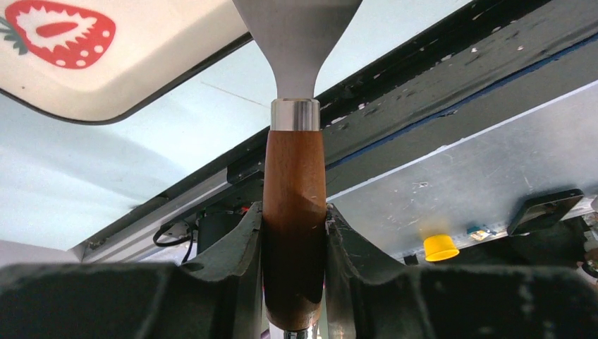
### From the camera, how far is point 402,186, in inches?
Roughly 16.0 in from the viewpoint.

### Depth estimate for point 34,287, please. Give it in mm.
Depth: 33 mm.

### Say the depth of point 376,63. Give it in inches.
About 9.6 in.

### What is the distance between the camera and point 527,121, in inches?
The depth is 12.4 in.

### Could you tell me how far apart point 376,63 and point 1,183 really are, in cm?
Best guess: 39.0 cm.

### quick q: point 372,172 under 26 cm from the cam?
no

